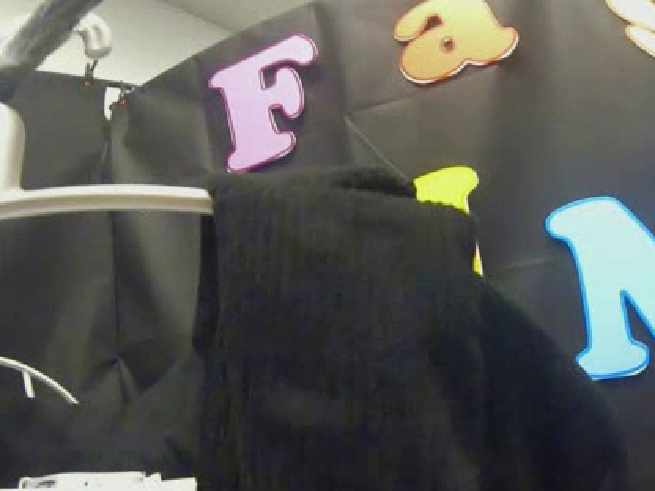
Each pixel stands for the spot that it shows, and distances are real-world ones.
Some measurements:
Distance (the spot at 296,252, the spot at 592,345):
66.3cm.
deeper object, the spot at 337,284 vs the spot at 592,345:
The spot at 592,345.
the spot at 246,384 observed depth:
11.4cm.
